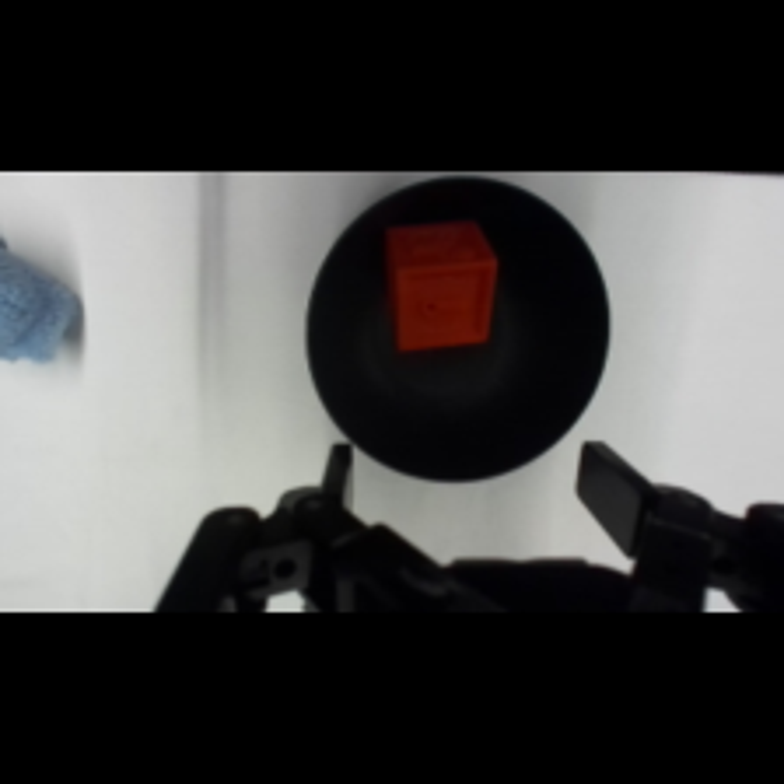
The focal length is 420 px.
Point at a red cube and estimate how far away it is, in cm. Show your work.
Location: (442, 285)
Edge pixels: (437, 226), (449, 345)
Size in the image = √((449 − 437)² + (345 − 226)²) = 120 px
Actual size ≈ 6.8 cm
Distance = focal length × actual size / size in the image = 420 × 6.8 / 120 = 23.8 cm
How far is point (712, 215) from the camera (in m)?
0.295
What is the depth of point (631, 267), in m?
0.300
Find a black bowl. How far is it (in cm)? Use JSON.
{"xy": [355, 393], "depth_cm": 27.6}
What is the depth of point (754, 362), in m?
0.314
